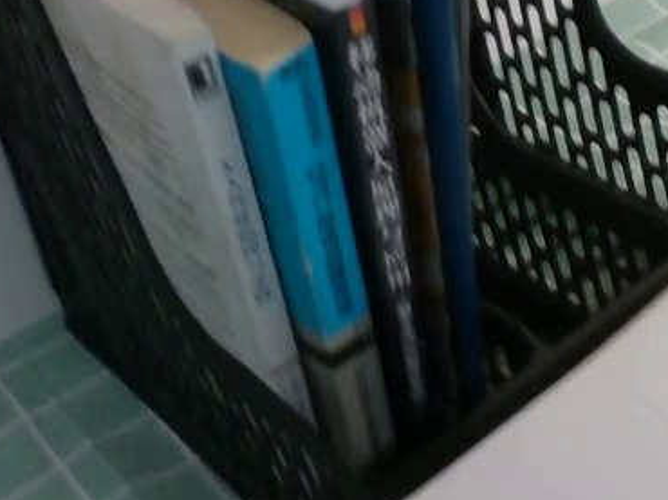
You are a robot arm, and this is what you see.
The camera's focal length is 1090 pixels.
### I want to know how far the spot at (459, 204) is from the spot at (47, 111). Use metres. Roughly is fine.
0.16

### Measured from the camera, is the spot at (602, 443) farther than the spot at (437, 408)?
no

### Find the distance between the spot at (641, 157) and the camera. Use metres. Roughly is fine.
0.54

